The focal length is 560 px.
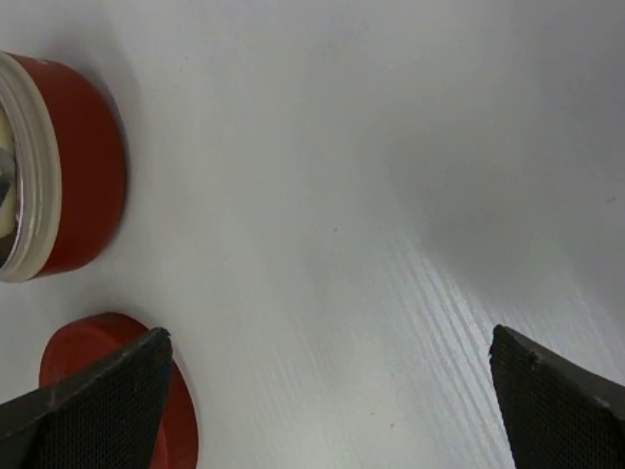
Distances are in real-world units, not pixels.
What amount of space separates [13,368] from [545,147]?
377 millimetres

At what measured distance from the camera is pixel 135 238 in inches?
11.71

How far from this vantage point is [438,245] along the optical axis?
0.654 ft

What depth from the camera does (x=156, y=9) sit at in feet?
0.881

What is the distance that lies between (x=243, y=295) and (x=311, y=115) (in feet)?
0.287

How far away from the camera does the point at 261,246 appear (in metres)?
0.248

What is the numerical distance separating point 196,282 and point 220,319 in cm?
2.3

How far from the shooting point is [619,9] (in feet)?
0.523

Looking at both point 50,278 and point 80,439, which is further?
point 50,278

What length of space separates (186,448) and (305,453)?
0.072 m

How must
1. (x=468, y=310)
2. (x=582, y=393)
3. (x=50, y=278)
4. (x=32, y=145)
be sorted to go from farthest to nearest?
(x=50, y=278), (x=32, y=145), (x=468, y=310), (x=582, y=393)

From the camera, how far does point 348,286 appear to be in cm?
22.4

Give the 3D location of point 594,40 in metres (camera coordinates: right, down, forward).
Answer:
(0.084, -0.057, 0.164)

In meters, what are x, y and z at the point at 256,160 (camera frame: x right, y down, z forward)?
(-0.024, -0.032, 0.244)

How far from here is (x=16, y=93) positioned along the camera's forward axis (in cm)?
26.3

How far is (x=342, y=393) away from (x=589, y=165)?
13.1 cm

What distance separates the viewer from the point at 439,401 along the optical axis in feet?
0.675

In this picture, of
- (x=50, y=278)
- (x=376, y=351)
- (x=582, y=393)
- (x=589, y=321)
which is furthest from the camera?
(x=50, y=278)

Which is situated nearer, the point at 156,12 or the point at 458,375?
the point at 458,375

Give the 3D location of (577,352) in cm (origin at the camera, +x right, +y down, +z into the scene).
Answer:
(8.6, 3.8, 17.5)

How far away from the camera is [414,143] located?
20.1 centimetres

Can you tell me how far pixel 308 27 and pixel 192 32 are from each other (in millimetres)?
64

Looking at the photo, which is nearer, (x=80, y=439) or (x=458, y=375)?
(x=80, y=439)
